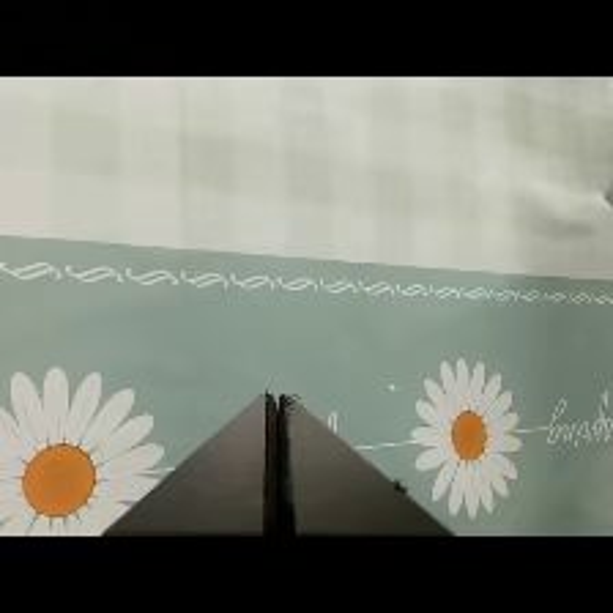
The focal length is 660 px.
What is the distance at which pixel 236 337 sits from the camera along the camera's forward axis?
42.2 cm

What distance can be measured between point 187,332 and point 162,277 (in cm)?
3.7

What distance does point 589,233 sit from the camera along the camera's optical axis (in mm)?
639

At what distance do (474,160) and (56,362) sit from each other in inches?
15.28

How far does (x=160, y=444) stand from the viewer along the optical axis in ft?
1.27

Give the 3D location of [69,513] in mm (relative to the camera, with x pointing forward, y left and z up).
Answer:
(354, 116, -106)

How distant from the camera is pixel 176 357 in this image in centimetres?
39.8

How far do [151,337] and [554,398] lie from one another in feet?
1.23

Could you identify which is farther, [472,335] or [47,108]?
[472,335]

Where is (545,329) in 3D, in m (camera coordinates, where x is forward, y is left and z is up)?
(0.586, -0.232, -0.011)

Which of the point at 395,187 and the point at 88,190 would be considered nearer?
the point at 88,190

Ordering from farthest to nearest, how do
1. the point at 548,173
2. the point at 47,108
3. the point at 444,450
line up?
the point at 548,173 > the point at 444,450 > the point at 47,108

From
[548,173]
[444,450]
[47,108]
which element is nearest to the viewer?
[47,108]

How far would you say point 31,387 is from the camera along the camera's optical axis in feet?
1.15

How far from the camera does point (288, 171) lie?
1.507 ft

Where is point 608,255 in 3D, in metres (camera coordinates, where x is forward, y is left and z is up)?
(0.651, -0.320, 0.061)

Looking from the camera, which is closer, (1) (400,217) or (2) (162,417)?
(2) (162,417)

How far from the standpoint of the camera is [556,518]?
0.56 metres

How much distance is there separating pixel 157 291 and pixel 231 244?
61 mm

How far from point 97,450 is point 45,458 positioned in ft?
0.09

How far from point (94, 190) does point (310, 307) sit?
162 mm

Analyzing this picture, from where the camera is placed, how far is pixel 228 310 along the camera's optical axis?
42.1 cm

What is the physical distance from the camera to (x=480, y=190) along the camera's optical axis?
564mm
